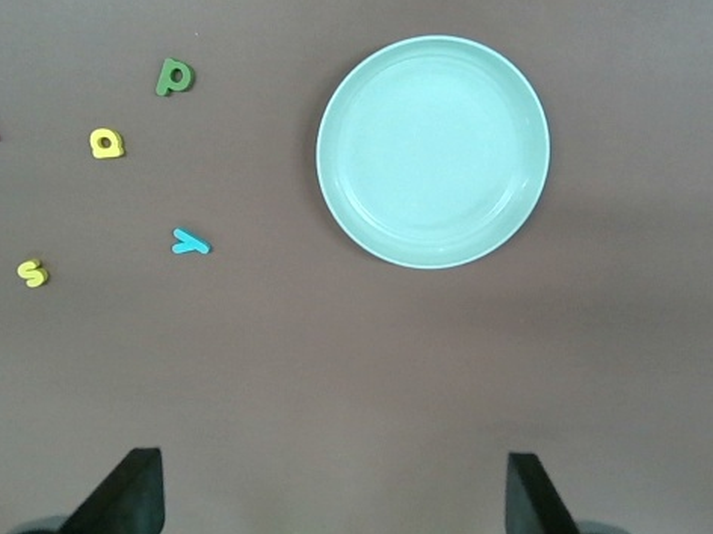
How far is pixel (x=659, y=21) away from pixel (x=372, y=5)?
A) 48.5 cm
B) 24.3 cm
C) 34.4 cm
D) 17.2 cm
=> B
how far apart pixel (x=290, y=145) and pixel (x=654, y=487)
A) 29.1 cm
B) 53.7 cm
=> B
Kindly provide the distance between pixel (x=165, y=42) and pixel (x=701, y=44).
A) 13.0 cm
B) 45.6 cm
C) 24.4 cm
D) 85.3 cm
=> B
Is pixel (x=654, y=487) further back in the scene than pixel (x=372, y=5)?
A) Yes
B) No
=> A
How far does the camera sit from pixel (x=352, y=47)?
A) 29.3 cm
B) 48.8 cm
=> B
